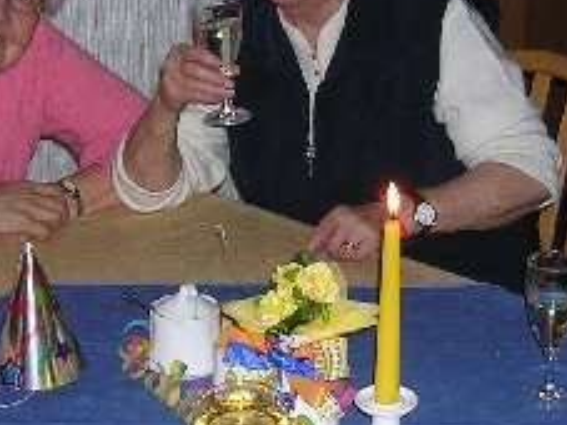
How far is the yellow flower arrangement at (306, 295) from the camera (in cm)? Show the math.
Edge pixels: (258, 295), (344, 295)
Actual size ≈ 11.1 cm
Apparent size = 344 - 258 = 86 px
Focal length ≈ 1350 px
Distance = focal length × actual size / apparent size = 1350 × 11.1 / 86 = 174.2 cm
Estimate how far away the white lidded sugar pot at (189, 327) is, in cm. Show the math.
Edge pixels: (185, 284), (185, 380)
Actual size ≈ 12.4 cm
Apparent size = 380 - 284 = 96 px
Distance = focal length × actual size / apparent size = 1350 × 12.4 / 96 = 174.4 cm
